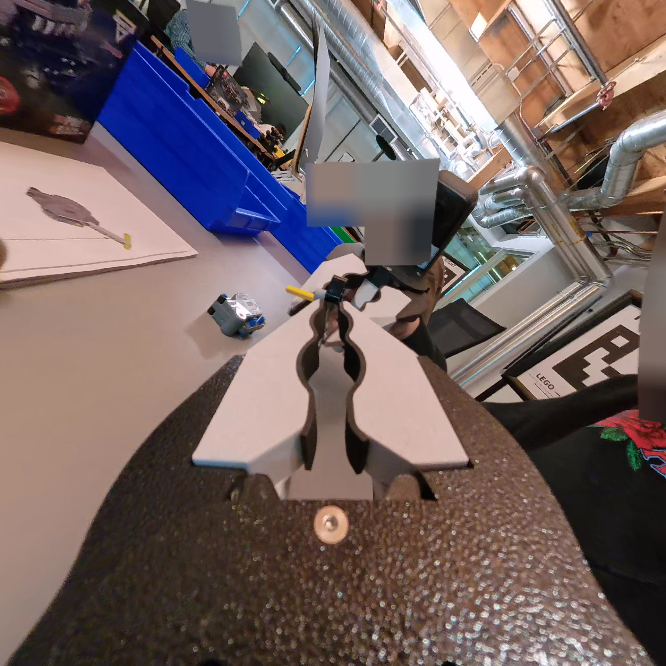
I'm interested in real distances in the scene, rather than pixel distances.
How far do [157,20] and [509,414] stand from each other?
166.70 inches

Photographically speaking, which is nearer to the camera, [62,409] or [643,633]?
[62,409]

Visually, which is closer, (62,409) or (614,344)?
(62,409)

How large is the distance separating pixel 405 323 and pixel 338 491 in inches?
6.45

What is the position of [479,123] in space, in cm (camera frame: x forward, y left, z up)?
(313.5, -164.0, 235.2)

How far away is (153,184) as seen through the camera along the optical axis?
0.370 meters

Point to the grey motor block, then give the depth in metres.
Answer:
[238,314], 0.259 metres

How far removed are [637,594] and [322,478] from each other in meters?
0.223

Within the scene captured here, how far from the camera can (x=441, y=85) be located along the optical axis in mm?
3936

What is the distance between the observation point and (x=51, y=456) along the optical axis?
0.387 ft

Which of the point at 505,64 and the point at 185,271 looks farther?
the point at 505,64

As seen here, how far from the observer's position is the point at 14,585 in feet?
0.297

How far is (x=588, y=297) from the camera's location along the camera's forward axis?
3.271 metres

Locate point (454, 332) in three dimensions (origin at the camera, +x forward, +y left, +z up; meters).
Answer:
(1.281, -0.558, 0.001)

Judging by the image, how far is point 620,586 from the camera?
0.193 m

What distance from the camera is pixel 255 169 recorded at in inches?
21.52

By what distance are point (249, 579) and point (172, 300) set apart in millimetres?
242

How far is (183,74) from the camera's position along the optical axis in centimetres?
242.5
